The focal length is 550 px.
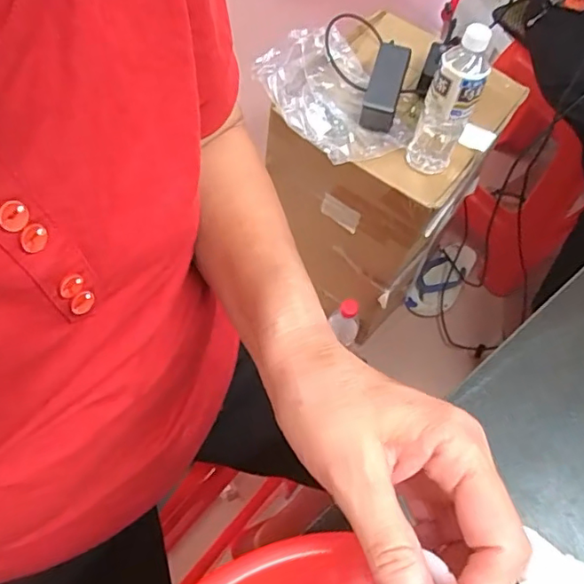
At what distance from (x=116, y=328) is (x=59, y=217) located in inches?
3.35

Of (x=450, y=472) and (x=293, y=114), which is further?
(x=293, y=114)

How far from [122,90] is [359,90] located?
2.244 ft

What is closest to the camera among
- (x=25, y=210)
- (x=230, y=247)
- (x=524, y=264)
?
(x=25, y=210)

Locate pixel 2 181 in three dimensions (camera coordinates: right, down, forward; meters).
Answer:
(-0.116, -0.044, 0.220)

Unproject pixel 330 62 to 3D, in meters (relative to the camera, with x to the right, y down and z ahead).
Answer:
(0.061, -0.364, 0.871)

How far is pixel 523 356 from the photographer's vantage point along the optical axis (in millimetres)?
355

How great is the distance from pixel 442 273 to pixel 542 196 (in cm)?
27.3

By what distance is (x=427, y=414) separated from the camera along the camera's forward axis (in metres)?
0.217

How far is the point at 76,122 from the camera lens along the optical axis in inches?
9.23

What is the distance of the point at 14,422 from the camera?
27.7 centimetres

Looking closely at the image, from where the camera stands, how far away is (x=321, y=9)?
1.947m

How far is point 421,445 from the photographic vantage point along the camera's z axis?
0.212m

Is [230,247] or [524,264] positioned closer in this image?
[230,247]

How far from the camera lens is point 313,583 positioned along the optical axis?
10.62 inches

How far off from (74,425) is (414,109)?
0.735 metres

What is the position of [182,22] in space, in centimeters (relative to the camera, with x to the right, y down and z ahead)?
(-5.2, -12.8, 26.2)

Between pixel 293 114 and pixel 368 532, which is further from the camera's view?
pixel 293 114

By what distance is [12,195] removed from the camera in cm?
22.5

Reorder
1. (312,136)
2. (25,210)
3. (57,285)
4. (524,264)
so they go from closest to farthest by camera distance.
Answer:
(25,210)
(57,285)
(312,136)
(524,264)

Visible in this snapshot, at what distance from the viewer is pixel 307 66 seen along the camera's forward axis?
2.843 feet

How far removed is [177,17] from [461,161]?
640mm

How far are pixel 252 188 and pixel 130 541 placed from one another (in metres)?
0.351
